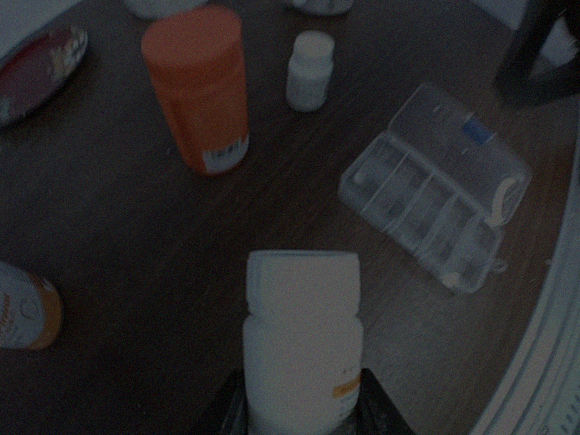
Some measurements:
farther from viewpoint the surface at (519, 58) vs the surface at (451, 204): the surface at (451, 204)
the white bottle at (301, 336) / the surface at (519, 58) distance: 12.3 cm
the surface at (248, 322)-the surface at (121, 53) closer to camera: the surface at (248, 322)
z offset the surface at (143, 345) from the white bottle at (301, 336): 10.5 cm
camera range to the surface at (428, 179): 22.3 cm
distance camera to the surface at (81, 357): 16.1 cm
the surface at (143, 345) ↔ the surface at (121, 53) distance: 29.3 cm
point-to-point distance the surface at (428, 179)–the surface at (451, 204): 2.7 cm
